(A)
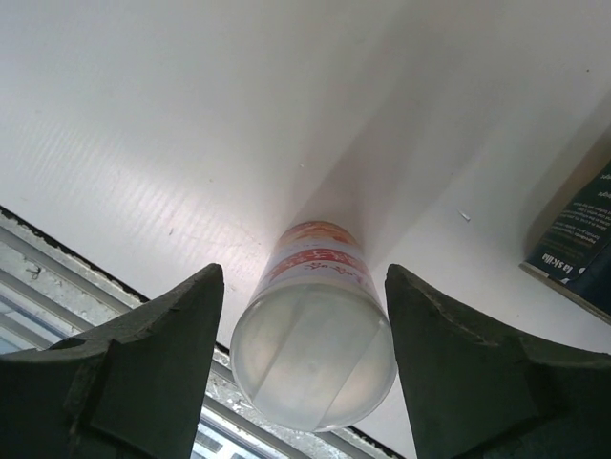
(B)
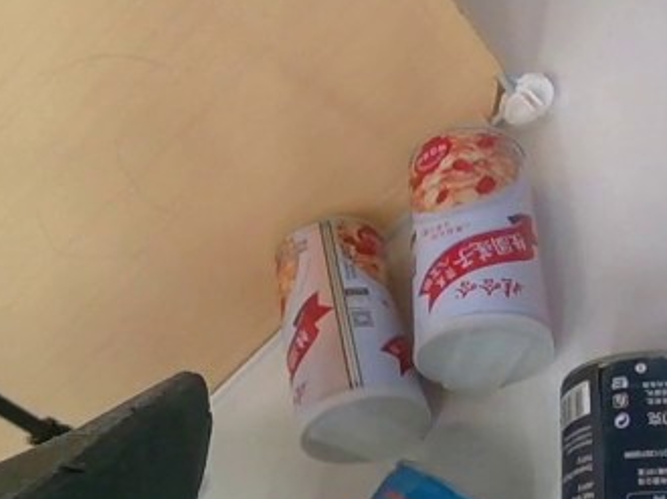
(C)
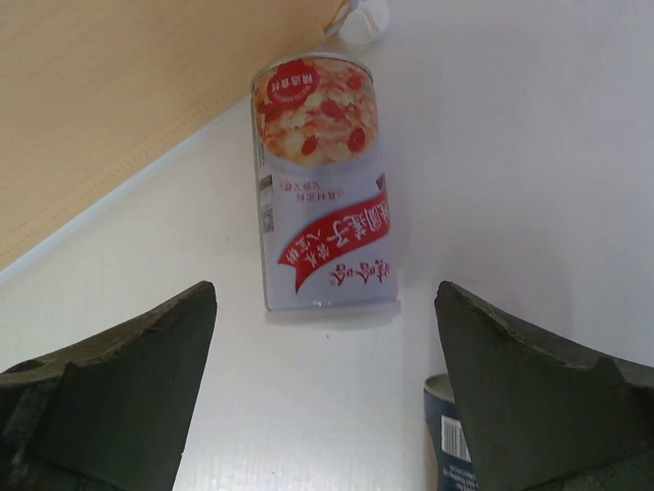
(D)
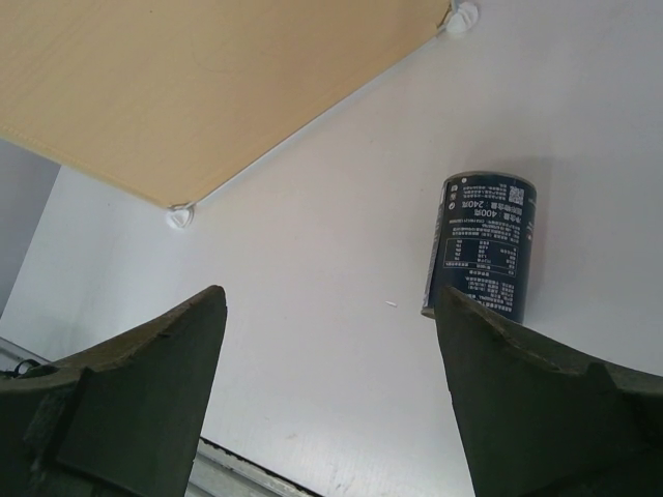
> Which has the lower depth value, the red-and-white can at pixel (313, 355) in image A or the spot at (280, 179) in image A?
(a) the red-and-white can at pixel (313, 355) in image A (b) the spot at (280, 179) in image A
a
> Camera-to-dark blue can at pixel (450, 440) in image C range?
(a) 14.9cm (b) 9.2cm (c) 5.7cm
a
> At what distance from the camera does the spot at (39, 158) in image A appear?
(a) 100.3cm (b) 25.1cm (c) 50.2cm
b
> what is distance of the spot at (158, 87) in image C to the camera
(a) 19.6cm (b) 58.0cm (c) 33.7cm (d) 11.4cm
a
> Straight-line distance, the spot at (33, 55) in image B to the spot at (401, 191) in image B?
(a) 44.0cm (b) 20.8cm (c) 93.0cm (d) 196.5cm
b
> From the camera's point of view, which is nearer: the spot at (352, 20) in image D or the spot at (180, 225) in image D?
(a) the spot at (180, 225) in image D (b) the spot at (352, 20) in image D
b
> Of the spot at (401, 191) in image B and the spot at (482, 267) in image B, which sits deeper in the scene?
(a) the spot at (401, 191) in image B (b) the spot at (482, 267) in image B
a
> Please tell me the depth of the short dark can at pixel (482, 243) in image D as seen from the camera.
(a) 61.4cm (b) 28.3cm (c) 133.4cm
b
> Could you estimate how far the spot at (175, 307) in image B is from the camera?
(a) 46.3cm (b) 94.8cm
a
